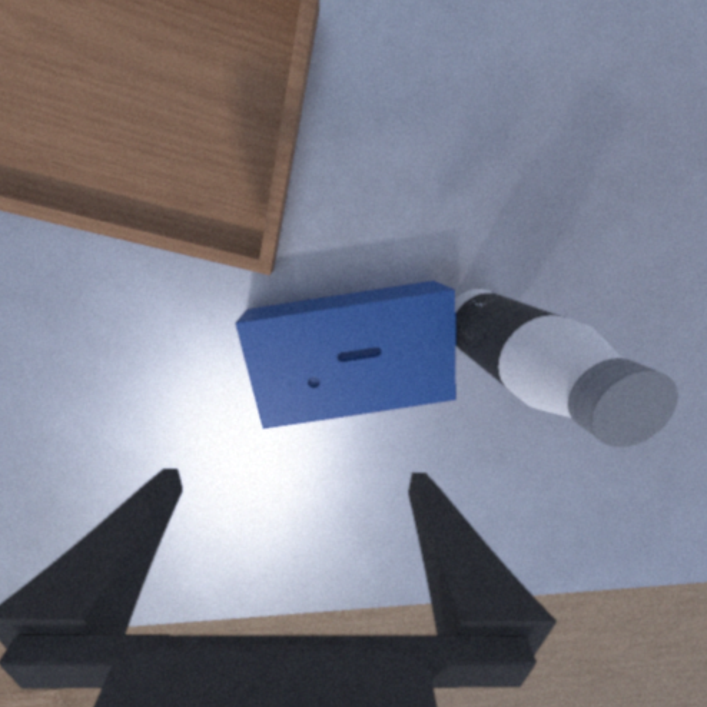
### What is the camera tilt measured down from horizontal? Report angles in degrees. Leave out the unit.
70

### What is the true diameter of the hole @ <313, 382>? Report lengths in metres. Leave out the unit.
0.008

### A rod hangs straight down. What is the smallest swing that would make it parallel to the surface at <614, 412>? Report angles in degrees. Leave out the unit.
90

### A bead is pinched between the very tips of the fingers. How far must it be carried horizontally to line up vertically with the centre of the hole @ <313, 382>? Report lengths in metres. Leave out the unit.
0.007

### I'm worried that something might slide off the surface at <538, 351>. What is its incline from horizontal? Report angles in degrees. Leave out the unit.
73

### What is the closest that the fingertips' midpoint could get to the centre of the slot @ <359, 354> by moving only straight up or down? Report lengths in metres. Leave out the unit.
0.038

